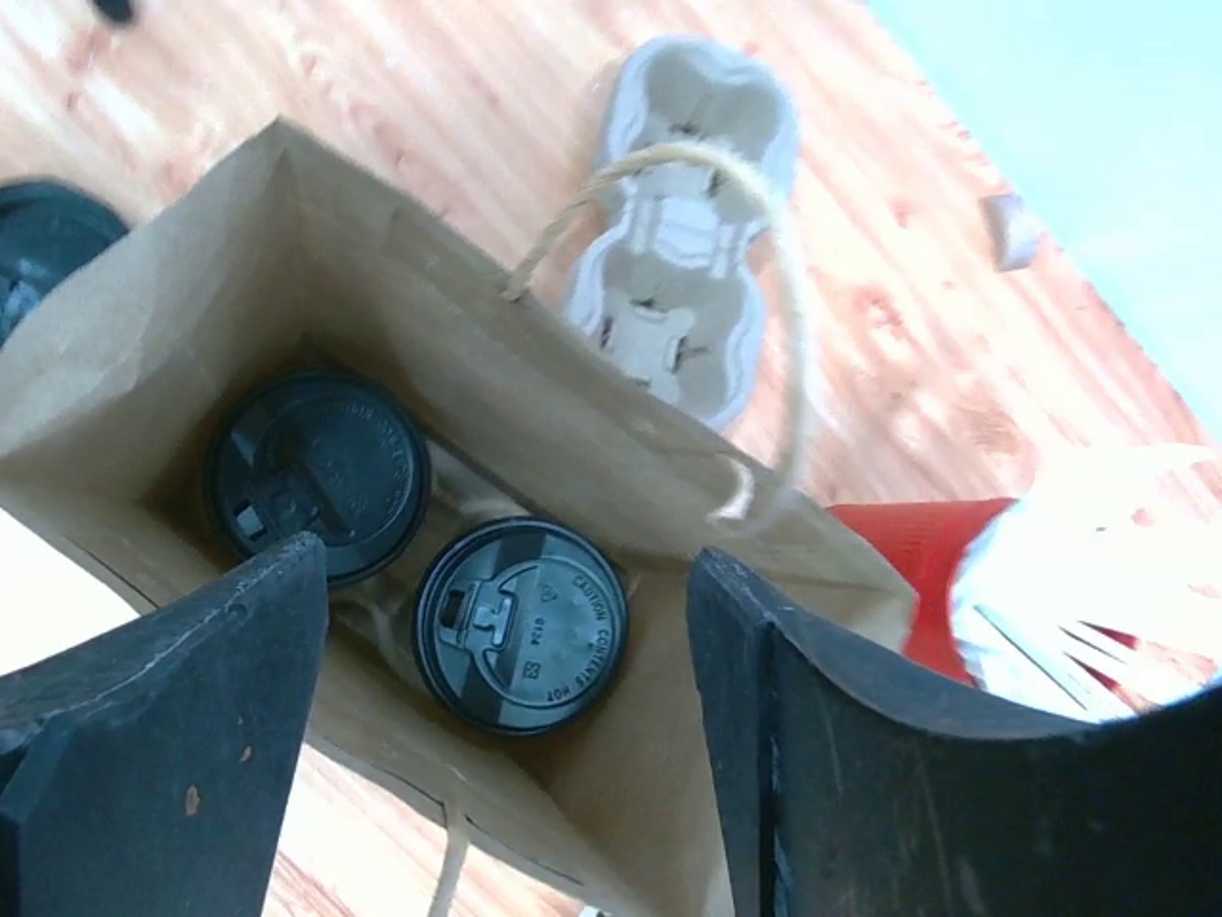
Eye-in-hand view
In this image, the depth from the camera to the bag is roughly 26 centimetres.
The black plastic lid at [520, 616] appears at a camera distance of 33 centimetres.
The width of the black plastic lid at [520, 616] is 9 centimetres.
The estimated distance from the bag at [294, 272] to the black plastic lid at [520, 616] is 16 centimetres.
